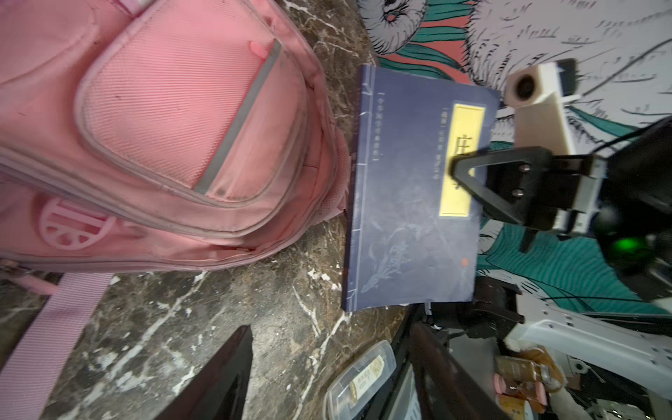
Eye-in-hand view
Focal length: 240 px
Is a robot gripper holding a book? Yes, a black gripper on the right is holding a dark blue book.
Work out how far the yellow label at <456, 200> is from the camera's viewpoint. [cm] 21.4
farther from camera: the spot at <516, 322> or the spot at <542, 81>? spot at <516, 322>
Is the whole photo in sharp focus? No, parts of it are blurry, such as the black gripper fingers at the bottom edge.
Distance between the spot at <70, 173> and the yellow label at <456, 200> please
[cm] 28.3
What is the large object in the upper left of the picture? A pink backpack
